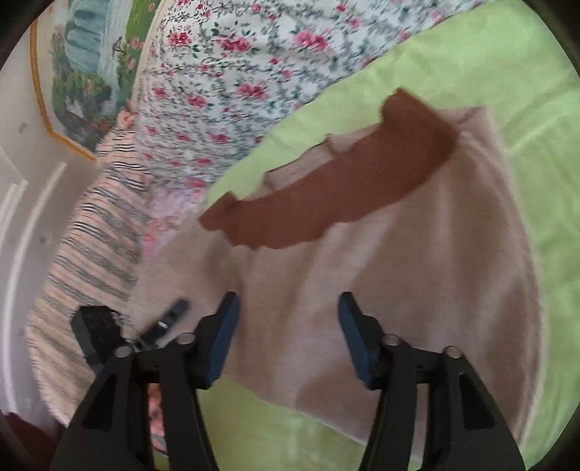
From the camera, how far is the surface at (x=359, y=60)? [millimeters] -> 226 millimeters
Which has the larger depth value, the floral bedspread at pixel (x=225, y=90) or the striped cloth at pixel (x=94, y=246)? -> The striped cloth
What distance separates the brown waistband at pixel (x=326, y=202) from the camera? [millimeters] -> 230 millimeters
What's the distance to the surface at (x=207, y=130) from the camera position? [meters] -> 0.417 meters
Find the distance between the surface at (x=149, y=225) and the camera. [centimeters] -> 66.2 centimeters
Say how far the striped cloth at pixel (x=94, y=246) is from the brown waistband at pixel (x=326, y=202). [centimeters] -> 73.2 centimeters
